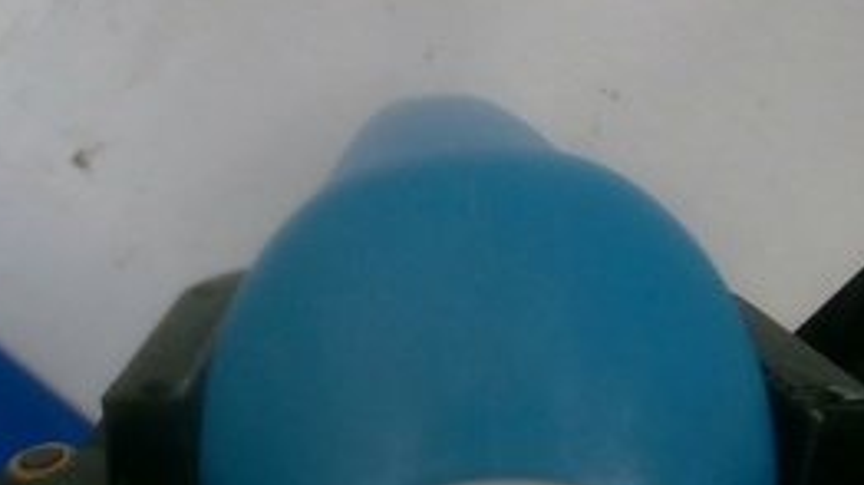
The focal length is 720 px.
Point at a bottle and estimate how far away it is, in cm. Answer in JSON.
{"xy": [486, 466], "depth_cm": 6.4}
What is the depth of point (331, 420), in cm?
6.9
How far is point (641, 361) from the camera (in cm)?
7.0
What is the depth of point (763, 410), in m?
0.08
